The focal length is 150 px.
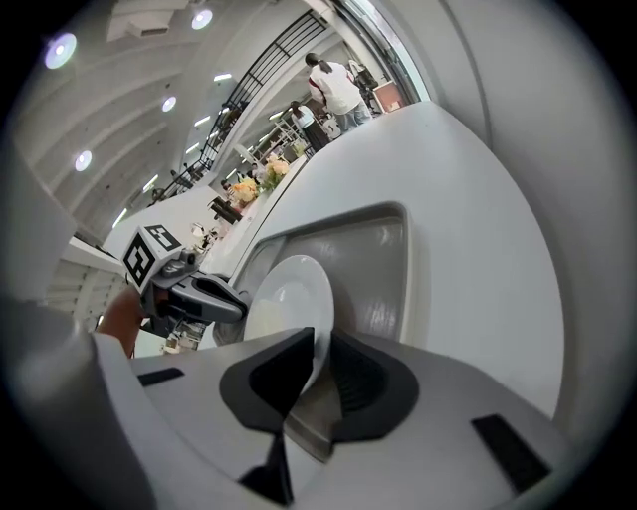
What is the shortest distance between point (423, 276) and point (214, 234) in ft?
9.094

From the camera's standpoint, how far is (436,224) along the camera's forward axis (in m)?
0.121

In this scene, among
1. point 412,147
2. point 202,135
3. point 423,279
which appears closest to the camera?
point 423,279

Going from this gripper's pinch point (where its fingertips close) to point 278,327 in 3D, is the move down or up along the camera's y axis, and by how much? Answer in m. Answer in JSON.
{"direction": "down", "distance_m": 0.029}

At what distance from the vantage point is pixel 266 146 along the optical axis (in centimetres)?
472.0

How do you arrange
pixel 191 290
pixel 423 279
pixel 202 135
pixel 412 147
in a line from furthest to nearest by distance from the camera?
pixel 202 135
pixel 412 147
pixel 191 290
pixel 423 279

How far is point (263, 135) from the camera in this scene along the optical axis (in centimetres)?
449.5

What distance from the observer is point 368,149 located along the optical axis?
0.334m

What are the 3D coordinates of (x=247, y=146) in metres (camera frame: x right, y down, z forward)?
(-2.787, -4.117, 4.638)

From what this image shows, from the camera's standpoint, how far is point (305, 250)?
0.712 feet

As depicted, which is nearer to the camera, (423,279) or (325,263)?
(423,279)

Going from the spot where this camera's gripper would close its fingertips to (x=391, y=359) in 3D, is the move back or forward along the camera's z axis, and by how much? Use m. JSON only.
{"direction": "back", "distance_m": 0.051}

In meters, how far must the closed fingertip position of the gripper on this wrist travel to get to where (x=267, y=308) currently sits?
0.095

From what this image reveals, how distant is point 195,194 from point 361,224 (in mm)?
6112

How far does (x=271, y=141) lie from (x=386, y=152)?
6.185m

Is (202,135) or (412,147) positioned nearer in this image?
(412,147)

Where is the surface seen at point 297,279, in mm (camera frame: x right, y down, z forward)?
(-26, 28, 166)

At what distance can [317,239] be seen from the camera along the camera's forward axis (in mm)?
214

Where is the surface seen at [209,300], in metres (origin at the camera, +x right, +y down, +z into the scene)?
(-0.149, 0.061, 0.169)

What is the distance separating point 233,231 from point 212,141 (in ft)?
21.402

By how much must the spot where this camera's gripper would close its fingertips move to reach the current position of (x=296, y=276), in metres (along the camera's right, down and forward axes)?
(-0.021, -0.029, 0.060)

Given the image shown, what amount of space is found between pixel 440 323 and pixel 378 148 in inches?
14.91

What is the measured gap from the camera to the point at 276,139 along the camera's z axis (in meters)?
4.578

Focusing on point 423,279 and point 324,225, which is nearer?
point 423,279

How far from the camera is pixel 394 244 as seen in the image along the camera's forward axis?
5.17 inches

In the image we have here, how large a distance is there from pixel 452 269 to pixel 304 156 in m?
0.868

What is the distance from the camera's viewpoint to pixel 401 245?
12.6 cm
